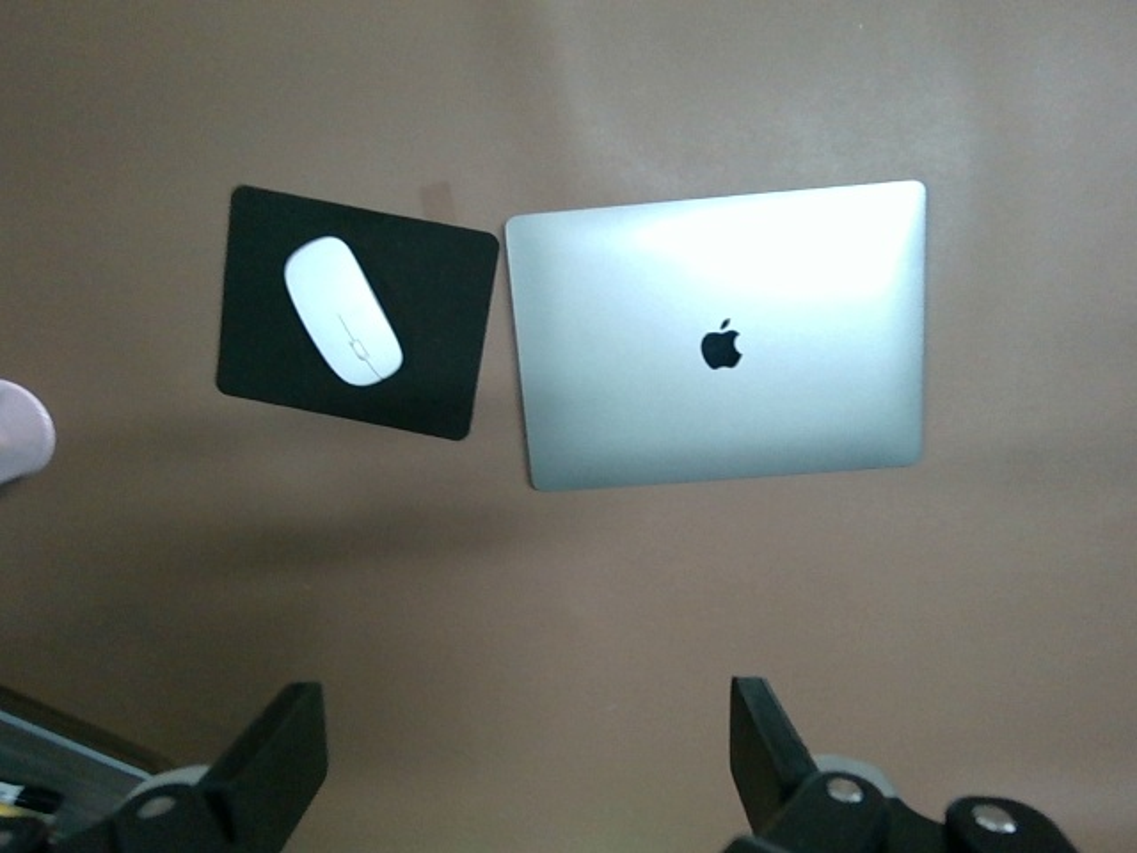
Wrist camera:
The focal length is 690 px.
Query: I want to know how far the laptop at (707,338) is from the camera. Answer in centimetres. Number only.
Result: 51.6
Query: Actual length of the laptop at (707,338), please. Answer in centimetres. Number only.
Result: 30.1
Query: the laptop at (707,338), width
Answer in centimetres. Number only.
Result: 20.9
